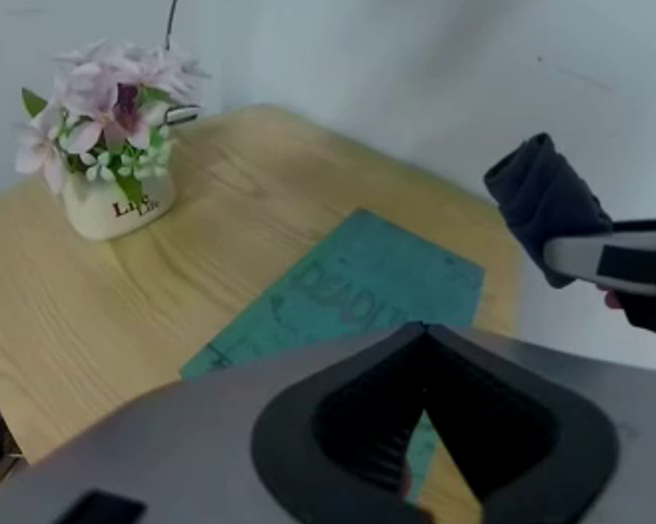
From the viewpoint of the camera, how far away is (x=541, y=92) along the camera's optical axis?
12.72 inches

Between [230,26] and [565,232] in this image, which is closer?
[565,232]

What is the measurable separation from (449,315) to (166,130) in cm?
30.6

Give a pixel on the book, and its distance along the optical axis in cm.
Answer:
(343, 287), 27.9 cm

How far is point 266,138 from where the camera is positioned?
1.696ft

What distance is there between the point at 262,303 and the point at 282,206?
6.88 inches

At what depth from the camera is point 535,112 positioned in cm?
34.7

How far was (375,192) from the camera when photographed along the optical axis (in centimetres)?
44.9

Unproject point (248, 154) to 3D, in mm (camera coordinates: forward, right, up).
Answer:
(473, -133, 165)

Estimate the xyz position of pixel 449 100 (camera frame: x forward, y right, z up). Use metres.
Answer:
(0.418, 0.193, 0.265)

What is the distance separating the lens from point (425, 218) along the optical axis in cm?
41.9

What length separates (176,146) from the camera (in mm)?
458

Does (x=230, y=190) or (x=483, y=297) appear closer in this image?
(x=483, y=297)

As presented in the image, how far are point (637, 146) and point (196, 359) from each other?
0.598 m

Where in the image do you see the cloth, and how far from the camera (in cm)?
(541, 194), 14.9 cm

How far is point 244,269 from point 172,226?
0.346 ft

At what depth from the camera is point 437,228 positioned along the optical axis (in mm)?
406

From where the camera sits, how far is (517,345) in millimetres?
89
